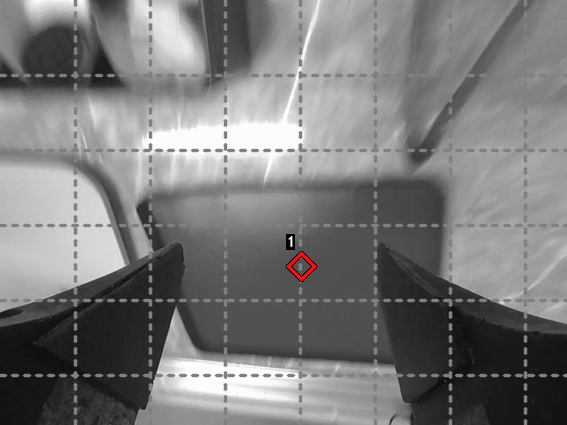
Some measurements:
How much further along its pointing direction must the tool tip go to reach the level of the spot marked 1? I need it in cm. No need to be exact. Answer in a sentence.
Along the gripper's pointing direction, the spot marked 1 lies ahead of the fingertips by 8 centimetres.
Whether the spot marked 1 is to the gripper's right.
Yep.
